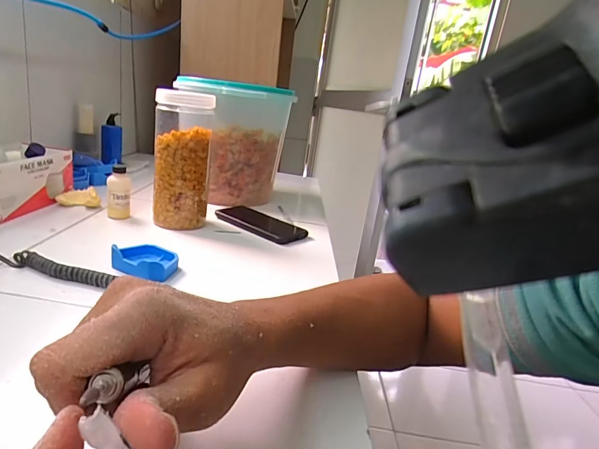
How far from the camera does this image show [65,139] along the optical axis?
821mm

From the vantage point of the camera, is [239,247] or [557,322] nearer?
[557,322]

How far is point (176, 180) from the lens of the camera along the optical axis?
0.594m

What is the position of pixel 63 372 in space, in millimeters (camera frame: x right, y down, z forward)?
(-95, 60, 151)

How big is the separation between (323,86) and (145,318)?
80.48 inches

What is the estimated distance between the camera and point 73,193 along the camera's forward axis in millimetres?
664

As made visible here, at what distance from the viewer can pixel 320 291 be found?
1.145 ft

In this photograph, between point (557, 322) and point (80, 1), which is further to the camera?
point (80, 1)

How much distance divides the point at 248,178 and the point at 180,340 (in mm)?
620

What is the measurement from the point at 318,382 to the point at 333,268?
0.283m

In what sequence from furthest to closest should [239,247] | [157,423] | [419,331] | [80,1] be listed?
[80,1]
[239,247]
[419,331]
[157,423]

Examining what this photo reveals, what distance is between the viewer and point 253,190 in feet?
2.664

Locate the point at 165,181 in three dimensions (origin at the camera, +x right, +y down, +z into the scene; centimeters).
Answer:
(-20.8, -6.7, 59.7)

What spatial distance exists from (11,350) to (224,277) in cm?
32.8

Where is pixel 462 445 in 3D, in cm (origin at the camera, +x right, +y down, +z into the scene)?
(54.2, 74.7, 139.9)

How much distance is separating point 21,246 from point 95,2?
2.366 feet

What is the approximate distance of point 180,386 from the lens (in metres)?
0.178

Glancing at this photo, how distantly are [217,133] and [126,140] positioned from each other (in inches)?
24.52

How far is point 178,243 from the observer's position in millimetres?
613

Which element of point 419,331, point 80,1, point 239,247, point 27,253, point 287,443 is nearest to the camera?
point 287,443

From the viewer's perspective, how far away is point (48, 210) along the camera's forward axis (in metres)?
0.630

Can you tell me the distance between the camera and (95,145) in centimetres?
89.6

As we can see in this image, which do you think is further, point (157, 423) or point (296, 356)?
point (296, 356)
